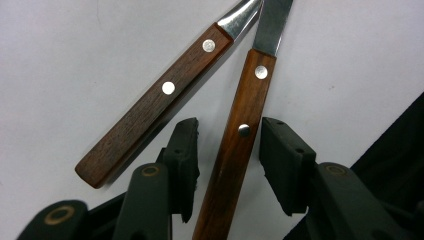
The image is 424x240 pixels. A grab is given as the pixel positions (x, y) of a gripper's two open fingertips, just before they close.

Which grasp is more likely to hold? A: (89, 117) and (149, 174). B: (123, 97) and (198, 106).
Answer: A

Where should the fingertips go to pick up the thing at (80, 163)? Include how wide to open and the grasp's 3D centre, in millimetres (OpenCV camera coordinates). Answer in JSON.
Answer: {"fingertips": [[133, 76], [188, 128]], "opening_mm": 37, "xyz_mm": [-25, -9, 108]}

